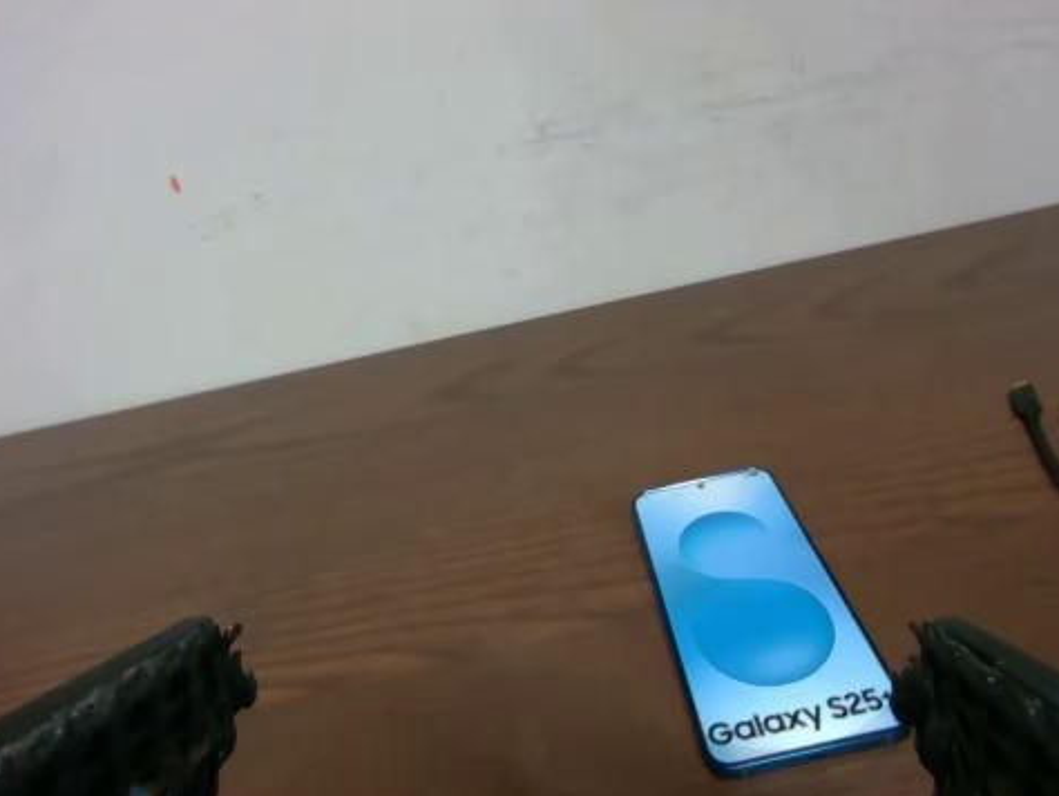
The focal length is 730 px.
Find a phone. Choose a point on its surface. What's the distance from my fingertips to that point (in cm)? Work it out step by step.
Where the fingertips would meet: pixel (556, 660), depth: about 9.5 cm
Phone: pixel (778, 660), depth: about 27.6 cm
Ahead = object depth - fingertip depth = 27.6 - 9.5 = 18.1 cm
Right of the fingertips: about 8.3 cm
Down from the fingertips: about 6.4 cm
Distance = sqrt(ahead^2 + right^2 + down^2) = sqrt(18.1^2 + 8.3^2 + 6.4^2) = 20.9 cm
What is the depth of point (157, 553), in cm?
41.9
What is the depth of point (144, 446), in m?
0.54
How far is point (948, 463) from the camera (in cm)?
36.9
